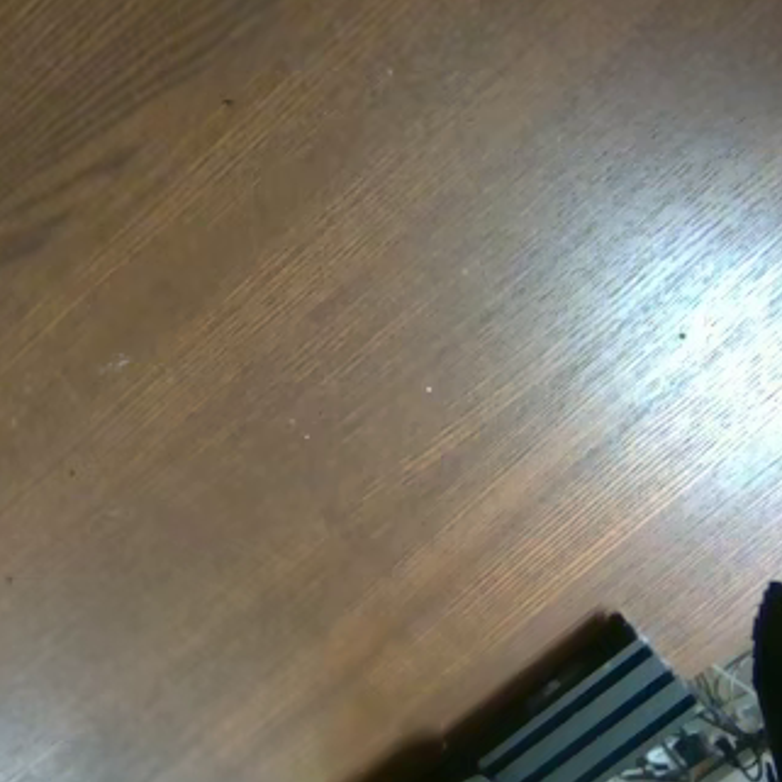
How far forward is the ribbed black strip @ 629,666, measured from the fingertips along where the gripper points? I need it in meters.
0.221 meters.
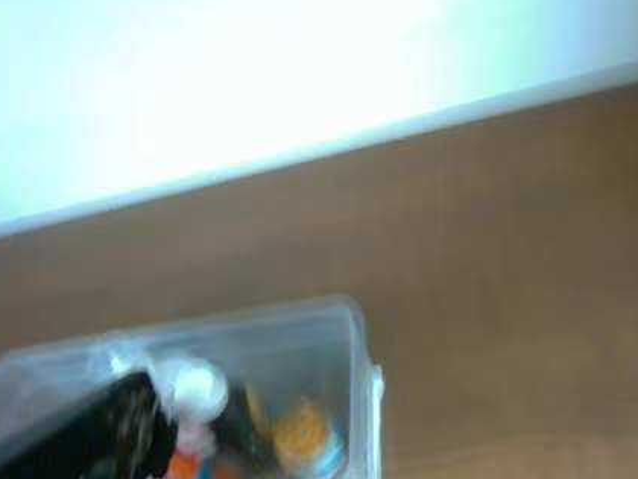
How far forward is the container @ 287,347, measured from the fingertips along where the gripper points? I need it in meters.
0.242 meters.
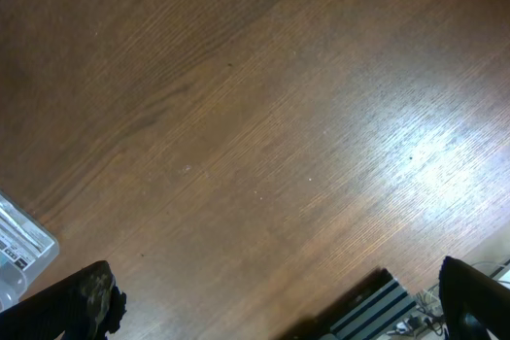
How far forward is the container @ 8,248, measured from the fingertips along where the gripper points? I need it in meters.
0.158 meters.
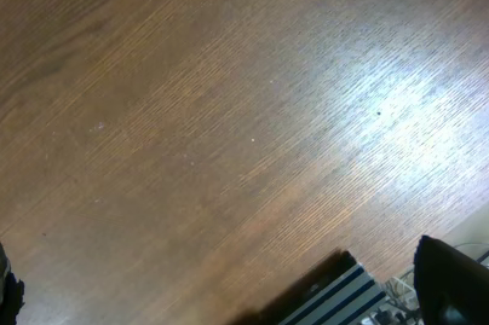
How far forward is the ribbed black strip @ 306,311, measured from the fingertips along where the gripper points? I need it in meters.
0.208 meters.
